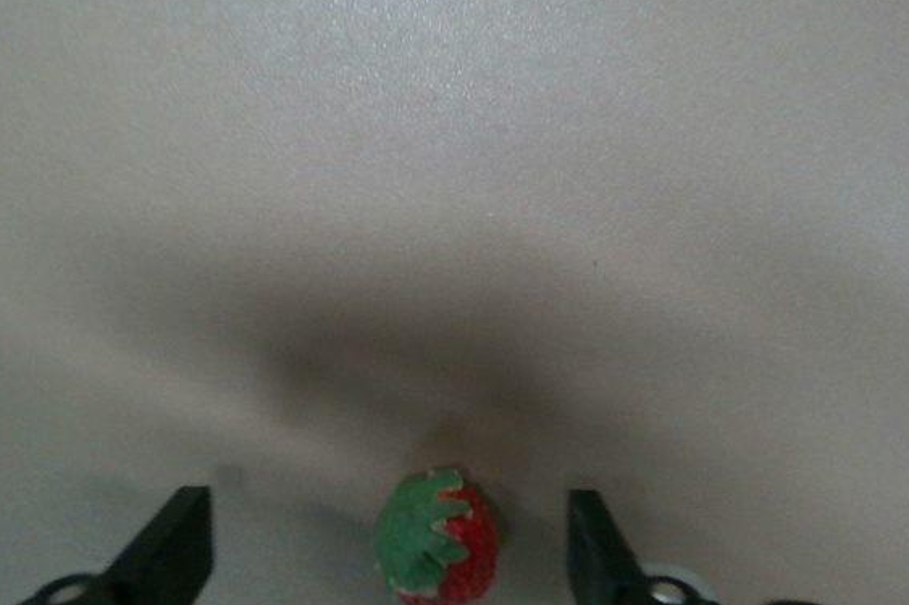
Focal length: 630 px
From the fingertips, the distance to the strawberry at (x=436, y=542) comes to 3 cm.
